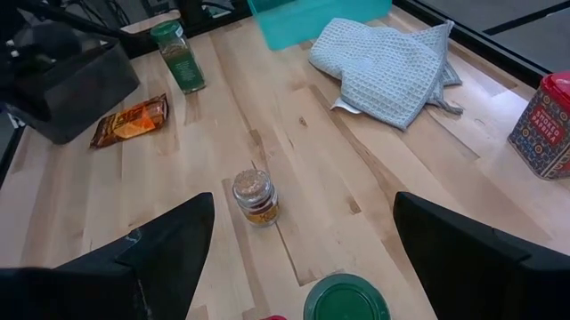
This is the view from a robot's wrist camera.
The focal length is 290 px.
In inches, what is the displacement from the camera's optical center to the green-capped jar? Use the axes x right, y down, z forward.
(-6.7, -7.1, 16.4)
